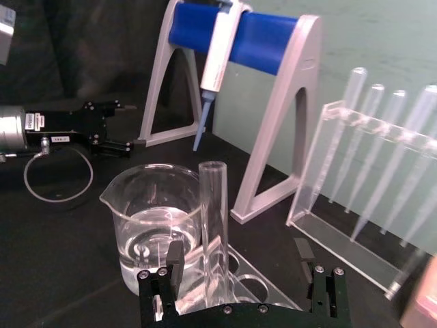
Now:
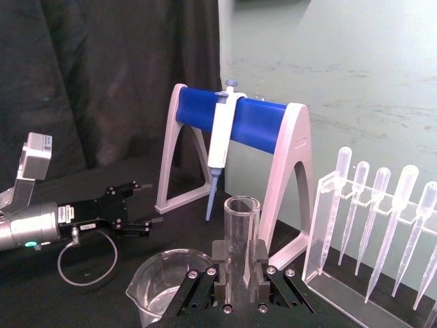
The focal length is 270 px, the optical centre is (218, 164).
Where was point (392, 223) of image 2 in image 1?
[397, 153]
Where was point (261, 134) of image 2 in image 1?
[265, 54]
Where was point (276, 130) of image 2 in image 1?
[283, 47]
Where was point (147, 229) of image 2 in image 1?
[127, 149]
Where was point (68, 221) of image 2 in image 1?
[37, 129]
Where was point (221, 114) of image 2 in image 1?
[222, 26]
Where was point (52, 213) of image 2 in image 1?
[18, 117]
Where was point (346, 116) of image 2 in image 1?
[349, 67]
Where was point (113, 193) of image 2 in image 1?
[92, 108]
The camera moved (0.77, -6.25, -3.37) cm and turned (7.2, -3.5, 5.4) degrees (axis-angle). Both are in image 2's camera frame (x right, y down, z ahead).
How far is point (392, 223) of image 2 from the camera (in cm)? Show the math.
Same point in image 1: (397, 153)
Lens distortion: small
Corrected for the turn = (397, 153) rotated by (-7.2, 3.5, -5.4) degrees = (421, 169)
Shift in y = 169 − 223 = -54 px
Pixels from centre = 169 − 164 = 5 px
Depth = (focal length × move down − pixels from centre × move ahead) ÷ shift = (270 × (-6.25) − 5 × (-3.37)) ÷ (-54) = (-1687.5 − (-16.85)) ÷ (-54) = -1670.65 ÷ (-54) = 30.9 cm
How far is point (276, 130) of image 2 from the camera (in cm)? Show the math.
Same point in image 1: (283, 47)
Lens distortion: small
Corrected for the turn = (283, 47) rotated by (-7.2, 3.5, -5.4) degrees = (288, 78)
Shift in y = 78 − 130 = -52 px
Pixels from centre = 78 − 164 = -86 px
Depth = (focal length × move down − pixels from centre × move ahead) ÷ shift = (270 × (-6.25) − (-86) × (-3.37)) ÷ (-52) = (-1687.5 − 289.82) ÷ (-52) = -1977.32 ÷ (-52) = 38.0 cm
